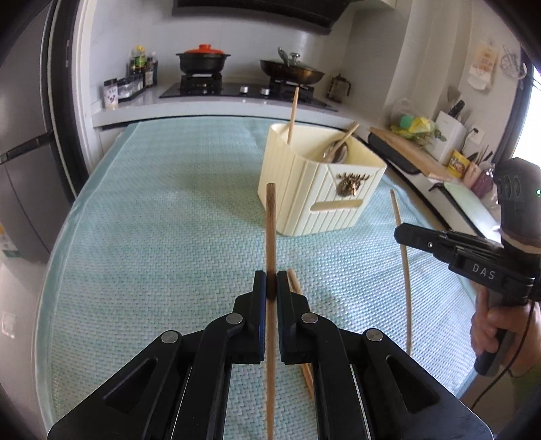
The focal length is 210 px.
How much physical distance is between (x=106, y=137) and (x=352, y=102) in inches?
50.09

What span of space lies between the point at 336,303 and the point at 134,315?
24.4 centimetres

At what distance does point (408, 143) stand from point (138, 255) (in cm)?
95.1

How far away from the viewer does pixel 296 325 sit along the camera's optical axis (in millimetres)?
76

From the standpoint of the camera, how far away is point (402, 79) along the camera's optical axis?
0.707 metres

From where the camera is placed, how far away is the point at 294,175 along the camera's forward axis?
0.245m

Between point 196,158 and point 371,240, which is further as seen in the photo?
point 196,158

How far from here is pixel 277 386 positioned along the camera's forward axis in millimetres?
163

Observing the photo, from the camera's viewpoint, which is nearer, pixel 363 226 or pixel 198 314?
pixel 198 314

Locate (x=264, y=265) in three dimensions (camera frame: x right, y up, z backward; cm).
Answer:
(-0.6, -5.4, -27.0)

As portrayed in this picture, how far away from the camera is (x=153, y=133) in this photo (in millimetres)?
496

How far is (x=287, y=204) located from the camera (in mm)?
274

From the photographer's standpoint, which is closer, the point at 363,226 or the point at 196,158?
the point at 363,226

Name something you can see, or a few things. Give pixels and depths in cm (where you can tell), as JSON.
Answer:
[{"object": "wooden board", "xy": [405, 152], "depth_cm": 56.0}, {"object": "teal woven mat", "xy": [135, 237], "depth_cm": 25.7}, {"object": "cream utensil holder", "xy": [303, 202], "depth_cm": 26.4}, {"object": "wooden chopstick", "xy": [270, 231]}]

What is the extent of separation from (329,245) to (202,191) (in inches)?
9.01

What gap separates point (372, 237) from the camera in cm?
34.3

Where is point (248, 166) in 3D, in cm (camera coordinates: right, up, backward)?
(-4.3, 12.4, -43.7)

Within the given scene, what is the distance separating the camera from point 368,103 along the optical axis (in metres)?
0.916
